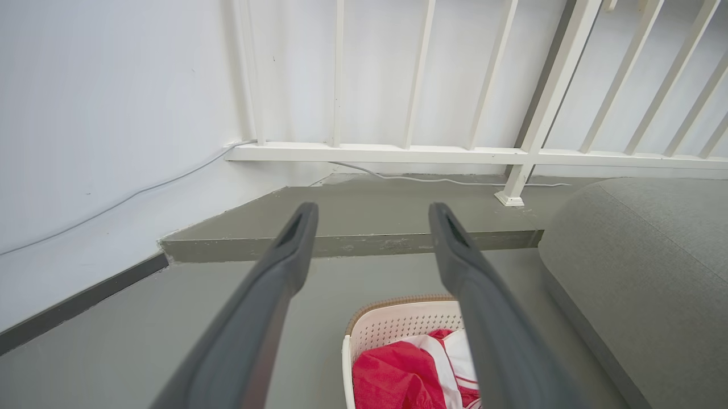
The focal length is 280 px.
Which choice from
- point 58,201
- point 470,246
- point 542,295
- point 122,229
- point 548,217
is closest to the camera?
point 470,246

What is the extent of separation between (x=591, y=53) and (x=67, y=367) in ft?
5.062

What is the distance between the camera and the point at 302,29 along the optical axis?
2.358 ft

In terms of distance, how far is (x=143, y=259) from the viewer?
634mm

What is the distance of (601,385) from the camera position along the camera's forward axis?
499mm

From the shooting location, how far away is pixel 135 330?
0.542 m

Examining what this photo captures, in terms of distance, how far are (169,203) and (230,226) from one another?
147mm

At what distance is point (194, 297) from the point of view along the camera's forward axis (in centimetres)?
61.8

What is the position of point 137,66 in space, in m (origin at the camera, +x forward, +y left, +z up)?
(0.481, 0.406, 0.232)

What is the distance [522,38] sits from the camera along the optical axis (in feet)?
2.861

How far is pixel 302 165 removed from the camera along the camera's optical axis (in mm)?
923

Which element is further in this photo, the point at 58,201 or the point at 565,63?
the point at 565,63

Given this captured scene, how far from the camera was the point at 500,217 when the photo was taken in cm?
84.5

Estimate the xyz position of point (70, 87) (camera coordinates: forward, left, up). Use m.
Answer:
(0.421, 0.474, 0.174)

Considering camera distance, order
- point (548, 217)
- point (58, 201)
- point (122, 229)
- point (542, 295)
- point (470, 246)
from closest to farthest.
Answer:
1. point (470, 246)
2. point (58, 201)
3. point (122, 229)
4. point (542, 295)
5. point (548, 217)

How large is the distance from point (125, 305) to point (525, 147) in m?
1.110

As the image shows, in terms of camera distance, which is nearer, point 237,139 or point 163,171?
point 163,171

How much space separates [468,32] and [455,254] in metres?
0.986

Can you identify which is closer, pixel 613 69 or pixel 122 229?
pixel 122 229

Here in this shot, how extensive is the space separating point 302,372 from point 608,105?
1.057 meters

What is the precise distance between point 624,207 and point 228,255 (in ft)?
2.825

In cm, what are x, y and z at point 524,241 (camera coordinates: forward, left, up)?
(82.1, -48.3, -14.0)

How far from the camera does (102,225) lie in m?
0.538
